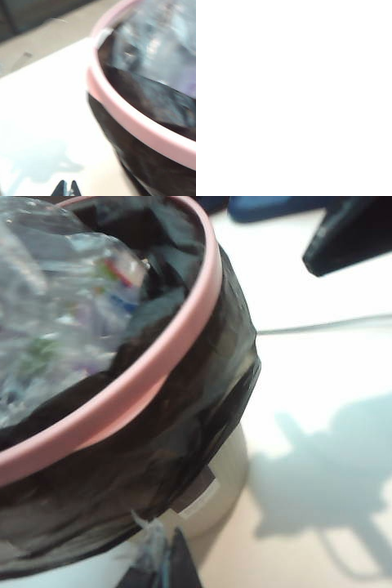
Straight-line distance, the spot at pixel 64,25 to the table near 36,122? 7.4 feet.
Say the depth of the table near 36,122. 1.8 feet.
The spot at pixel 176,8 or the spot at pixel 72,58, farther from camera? The spot at pixel 72,58.
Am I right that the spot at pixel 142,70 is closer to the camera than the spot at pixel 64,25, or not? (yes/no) Yes.
